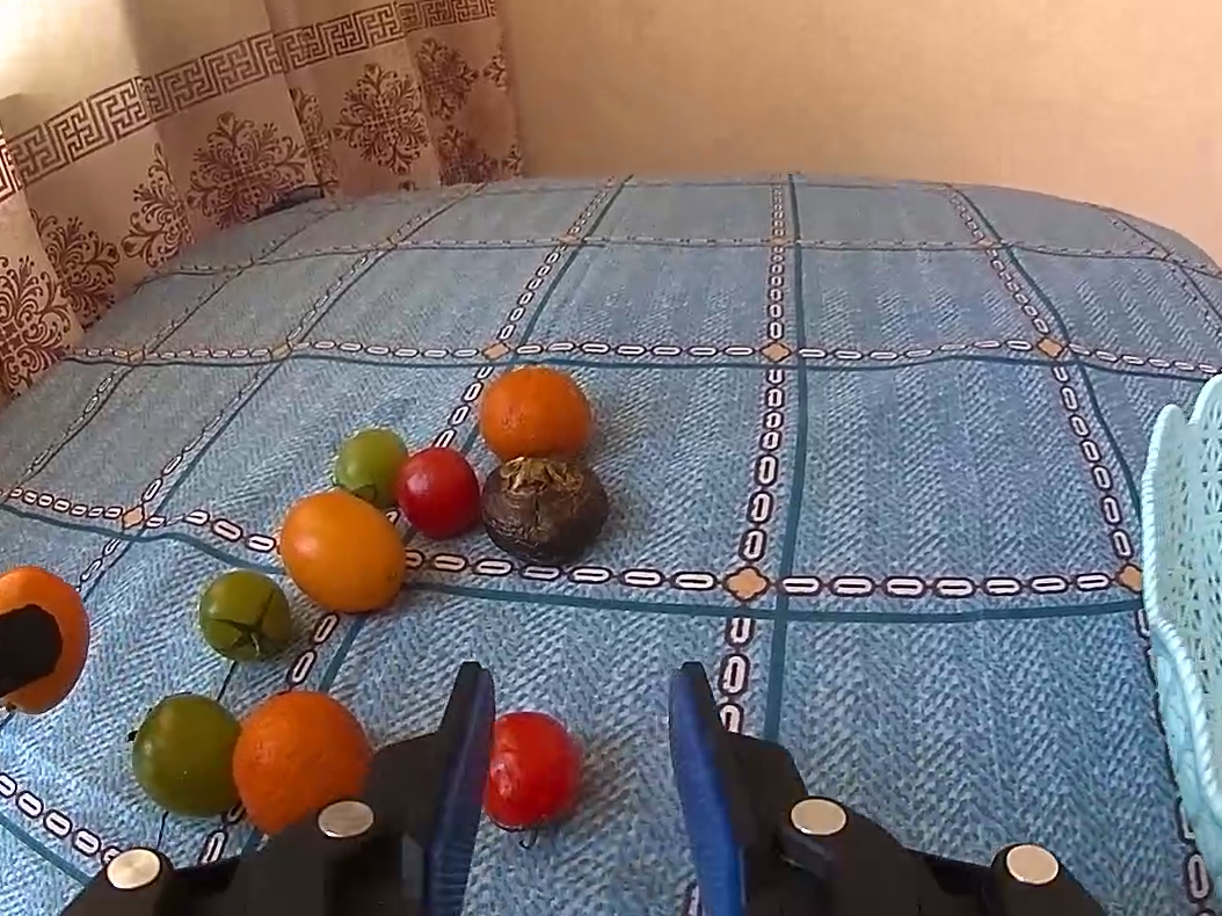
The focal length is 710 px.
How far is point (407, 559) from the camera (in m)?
0.219
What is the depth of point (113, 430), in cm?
33.0
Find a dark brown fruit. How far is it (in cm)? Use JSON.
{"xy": [540, 508], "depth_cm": 21.7}
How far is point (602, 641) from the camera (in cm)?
20.0
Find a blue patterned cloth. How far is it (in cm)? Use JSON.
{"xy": [875, 414], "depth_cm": 24.8}
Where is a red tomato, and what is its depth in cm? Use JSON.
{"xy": [535, 764], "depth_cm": 15.1}
